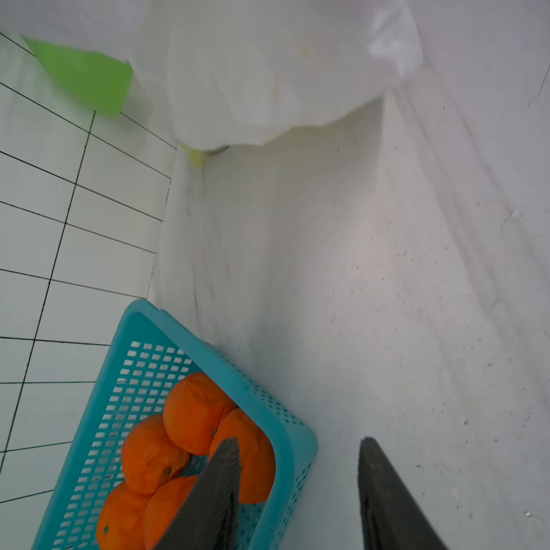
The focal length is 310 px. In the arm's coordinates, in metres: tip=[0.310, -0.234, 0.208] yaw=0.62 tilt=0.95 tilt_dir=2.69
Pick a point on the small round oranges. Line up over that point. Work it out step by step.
Small round oranges: at (193, 415)
Spot straight below the gripper: (424, 413)
Offset right in the picture ≈ -0.196 m
Offset up in the picture ≈ -0.005 m
Picture right, in the arm's axes = (cos(yaw), sin(yaw)) = (cos(0.62), sin(0.62)) = (0.814, 0.581)
Picture up, in the arm's axes = (-sin(yaw), cos(yaw)) = (-0.581, 0.814)
Move = offset right × picture right + offset up × picture up = -0.196 × (0.814, 0.581) + (-0.005) × (-0.581, 0.814) = (-0.157, -0.118) m
Target = tip + move = (0.310, -0.234) + (-0.157, -0.118) = (0.153, -0.352) m
Length of the move = √((-0.157)² + (-0.118)²) = 0.196 m
Lined up before moving (within 0.02 m)? 0.196 ≥ 0.02, so no
